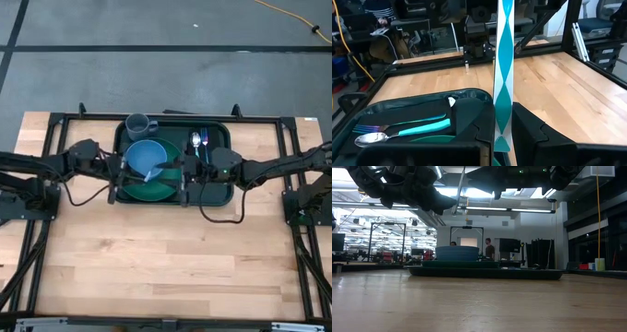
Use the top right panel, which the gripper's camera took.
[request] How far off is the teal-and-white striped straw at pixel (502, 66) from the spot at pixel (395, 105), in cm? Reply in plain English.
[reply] Measured point to point, the spot at pixel (395, 105) and the teal-and-white striped straw at pixel (502, 66) are 42.5 cm apart.
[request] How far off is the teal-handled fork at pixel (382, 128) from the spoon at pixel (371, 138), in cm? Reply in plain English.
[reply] Measured point to point, the spoon at pixel (371, 138) and the teal-handled fork at pixel (382, 128) are 3.3 cm apart.
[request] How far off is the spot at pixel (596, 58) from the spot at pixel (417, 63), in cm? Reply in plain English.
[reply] Measured point to point, the spot at pixel (417, 63) and the spot at pixel (596, 58) are 75.8 cm apart.
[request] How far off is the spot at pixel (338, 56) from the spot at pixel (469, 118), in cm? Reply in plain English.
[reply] Measured point to point, the spot at pixel (469, 118) and the spot at pixel (338, 56) are 273.2 cm apart.
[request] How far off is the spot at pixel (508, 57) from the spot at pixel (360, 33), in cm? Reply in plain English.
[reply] Measured point to point, the spot at pixel (360, 33) and the spot at pixel (508, 57) are 195.3 cm apart.
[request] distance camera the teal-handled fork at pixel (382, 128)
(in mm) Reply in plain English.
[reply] The teal-handled fork at pixel (382, 128) lies at roughly 375 mm from the camera.
